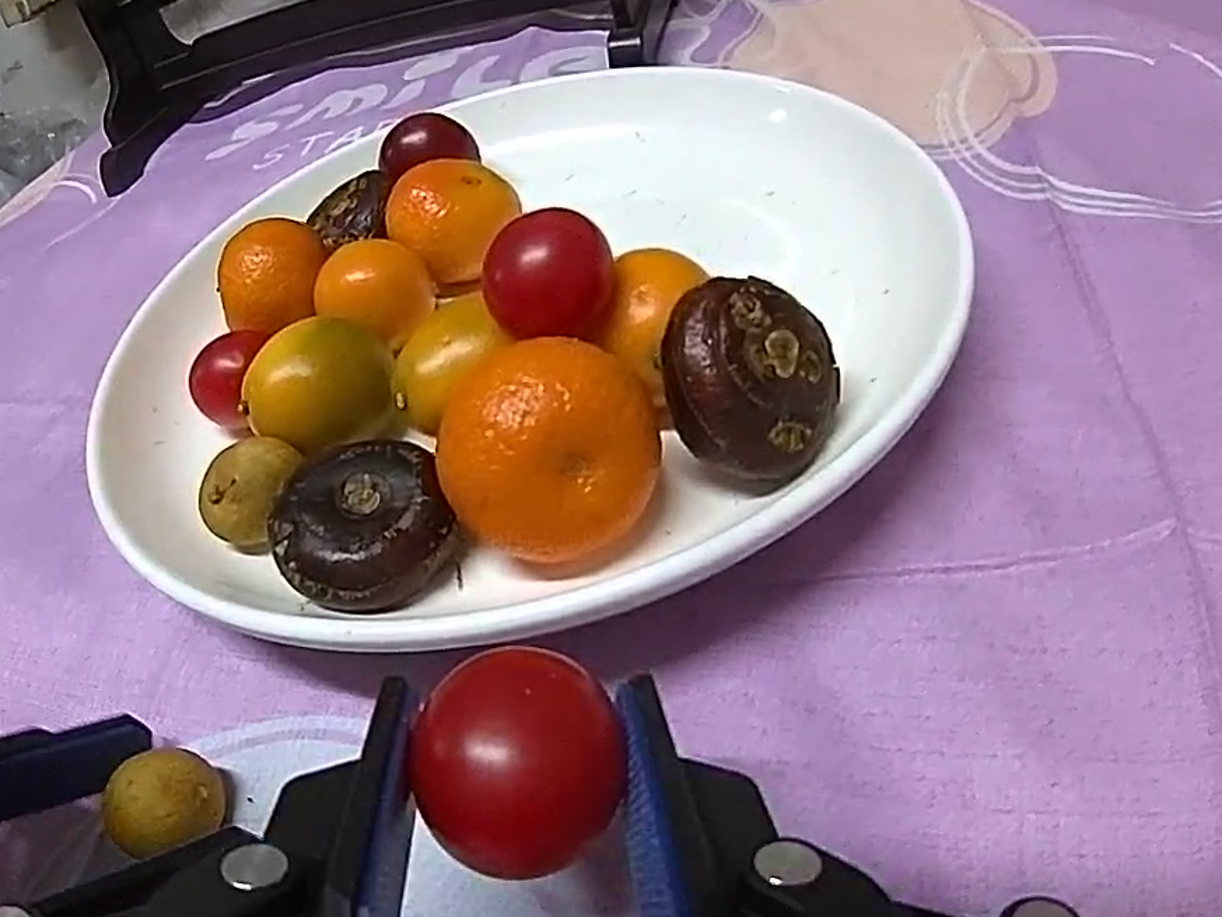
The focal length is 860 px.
How wide should I open the fingers to get around the red cherry tomato at [518, 762] in m? No need to be exact. Just the number.
0.03
Which of these two is further from the camera: the red cherry tomato at [518, 762], the white oval plate at [312, 622]?
white oval plate
How far would I have to move to get from the small yellow-brown fruit at [165, 800] to the white oval plate at [312, 622] in a straight line in m? No need to be exact. Just the number.
0.05
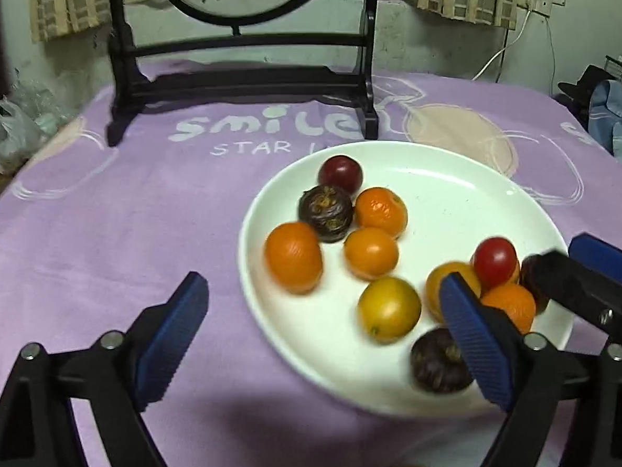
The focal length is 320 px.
Which of these two is further from the camera: the wrinkled dark brown fruit at [325, 213], the yellow fruit at [389, 309]?
wrinkled dark brown fruit
How far would I have to move to get from the shiny red tomato at [494, 255] to the wrinkled dark brown fruit at [325, 213] in a straight line in m? No need to be exact. Just the number.
0.12
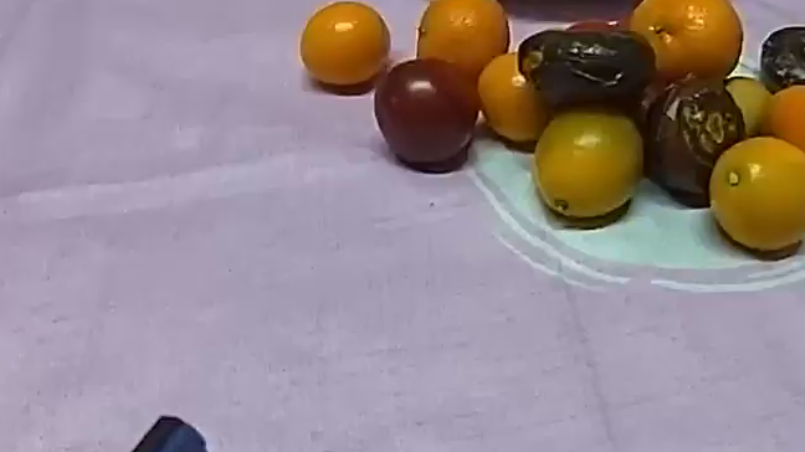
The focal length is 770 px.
Which of these two is further from the camera: the dark red plum at [425, 114], the purple cloth at [391, 385]?
dark red plum
How far would I have to move to get from the dark red plum at [425, 114] to the purple cloth at [391, 385] in a straight line in m? No need to be exact. Just the number.
0.10
